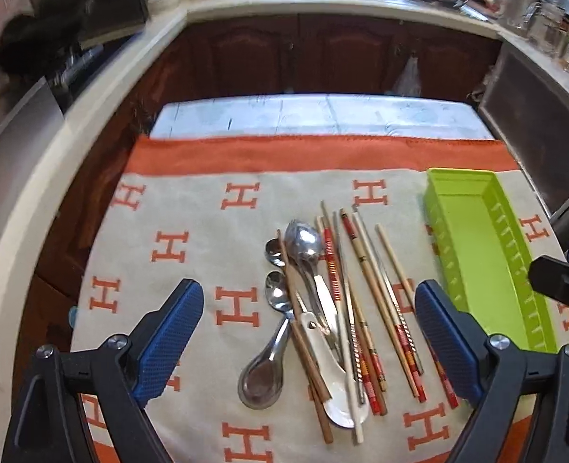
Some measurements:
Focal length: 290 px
**Question:** Hey, which is nearer the camera, pixel (488,177) or pixel (449,39)? Tell me briefly.
**Answer:** Pixel (488,177) is the nearer one.

**Question:** Need depth of pixel (256,93) from the camera. Answer in centimetres. Tell me briefly.
**Answer:** Roughly 93.9 centimeters.

**Question:** How far off is pixel (143,39) from whoever took this picture? Answer in centimetres. Tell me briefly.
**Answer:** 54.1 centimeters or so.

**Question:** Check: pixel (314,251) nearer than 25 centimeters to camera? (yes/no)
**Answer:** no

**Question:** what's the real distance pixel (468,381) to pixel (518,354)
Answer in centimetres. Tell me briefly.
**Answer:** Somewhere around 1.7 centimeters.

**Question:** Estimate how far from the lens pixel (468,381) is. Answer in centimetres. Tell me briefly.
**Answer:** Pixel (468,381) sits about 6.5 centimeters away.

